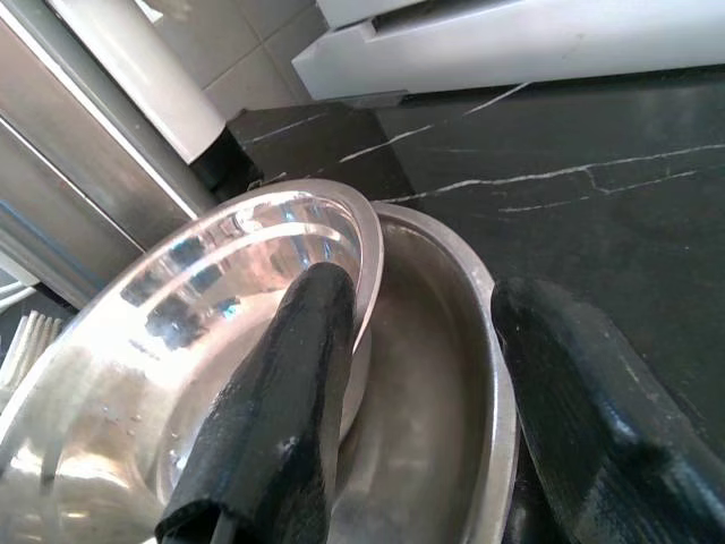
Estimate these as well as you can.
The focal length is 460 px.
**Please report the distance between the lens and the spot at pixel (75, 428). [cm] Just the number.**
16.4

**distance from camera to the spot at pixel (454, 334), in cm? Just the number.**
14.1

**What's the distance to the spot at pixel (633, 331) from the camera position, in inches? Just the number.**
5.3

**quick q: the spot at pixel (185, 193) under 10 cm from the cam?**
No.

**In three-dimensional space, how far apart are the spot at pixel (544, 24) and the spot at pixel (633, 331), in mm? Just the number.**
221

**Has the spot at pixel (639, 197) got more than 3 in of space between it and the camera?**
Yes.

